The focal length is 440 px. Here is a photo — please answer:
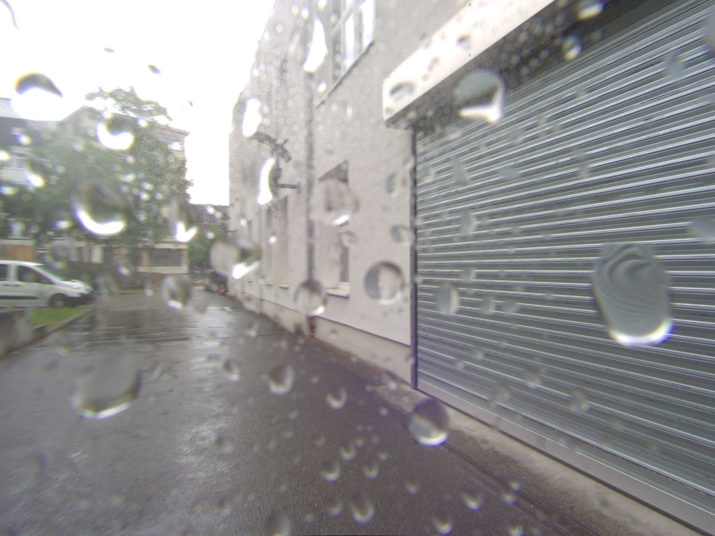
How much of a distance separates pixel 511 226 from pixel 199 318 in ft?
38.9

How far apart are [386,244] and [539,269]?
287 cm

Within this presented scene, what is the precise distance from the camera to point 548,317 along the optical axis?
3.61 metres

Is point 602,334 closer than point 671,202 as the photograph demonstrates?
No

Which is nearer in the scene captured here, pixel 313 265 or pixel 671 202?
pixel 671 202

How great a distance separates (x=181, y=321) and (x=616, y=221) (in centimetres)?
1251

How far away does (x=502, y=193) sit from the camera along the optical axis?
403cm

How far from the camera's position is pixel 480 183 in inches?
172

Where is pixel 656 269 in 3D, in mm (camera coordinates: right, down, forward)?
(1877, 11, 2800)

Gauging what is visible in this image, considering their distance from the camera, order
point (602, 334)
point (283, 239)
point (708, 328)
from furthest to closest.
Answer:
1. point (283, 239)
2. point (602, 334)
3. point (708, 328)

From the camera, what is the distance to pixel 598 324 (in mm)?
3128

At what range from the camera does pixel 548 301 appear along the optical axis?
3.55m

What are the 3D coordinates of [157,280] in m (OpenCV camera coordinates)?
(-22.98, 1.38, 50.05)

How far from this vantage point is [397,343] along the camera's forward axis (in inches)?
238

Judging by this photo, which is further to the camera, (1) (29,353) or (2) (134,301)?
(2) (134,301)

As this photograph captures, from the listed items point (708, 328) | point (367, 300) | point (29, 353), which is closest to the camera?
point (708, 328)

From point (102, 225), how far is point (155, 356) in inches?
1128

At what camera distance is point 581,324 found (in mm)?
3310

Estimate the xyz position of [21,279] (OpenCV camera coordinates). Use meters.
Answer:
(-12.22, 0.41, 15.72)

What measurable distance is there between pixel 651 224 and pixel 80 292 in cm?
1844

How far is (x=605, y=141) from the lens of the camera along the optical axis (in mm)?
3115

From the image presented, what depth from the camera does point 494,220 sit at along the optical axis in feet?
13.6

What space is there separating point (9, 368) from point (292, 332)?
18.1ft
